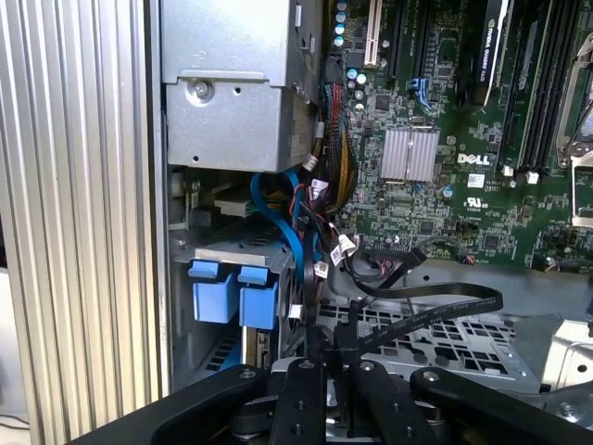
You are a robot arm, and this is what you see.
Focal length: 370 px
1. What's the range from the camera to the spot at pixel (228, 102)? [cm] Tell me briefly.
The spot at pixel (228, 102) has a depth from the camera of 18.9 cm.
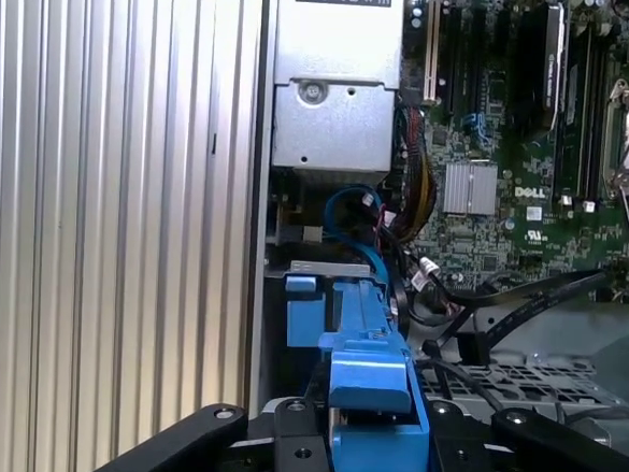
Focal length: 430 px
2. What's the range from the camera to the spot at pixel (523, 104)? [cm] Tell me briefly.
The spot at pixel (523, 104) has a depth from the camera of 31.9 cm.
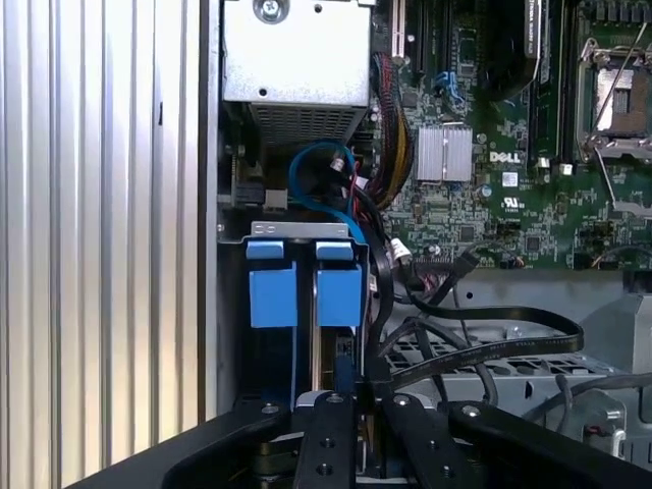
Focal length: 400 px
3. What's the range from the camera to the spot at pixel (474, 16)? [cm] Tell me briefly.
The spot at pixel (474, 16) has a depth from the camera of 31.8 cm.
